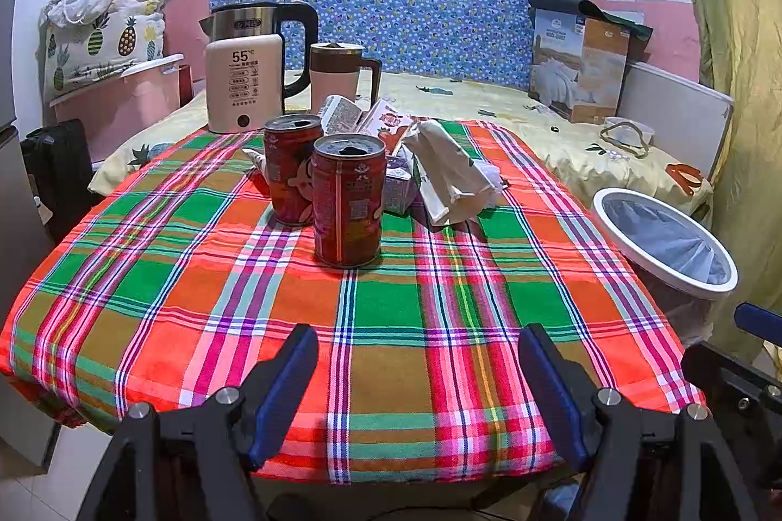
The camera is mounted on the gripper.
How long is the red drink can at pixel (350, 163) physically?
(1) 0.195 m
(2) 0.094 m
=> (2) 0.094 m
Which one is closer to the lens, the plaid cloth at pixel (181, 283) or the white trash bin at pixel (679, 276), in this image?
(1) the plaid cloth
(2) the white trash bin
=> (1) the plaid cloth
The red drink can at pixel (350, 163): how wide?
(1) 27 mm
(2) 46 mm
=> (2) 46 mm
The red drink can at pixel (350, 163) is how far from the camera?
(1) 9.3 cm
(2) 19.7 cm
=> (2) 19.7 cm
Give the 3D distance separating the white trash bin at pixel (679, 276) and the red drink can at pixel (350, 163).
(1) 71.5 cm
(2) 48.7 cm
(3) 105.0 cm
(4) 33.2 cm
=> (4) 33.2 cm
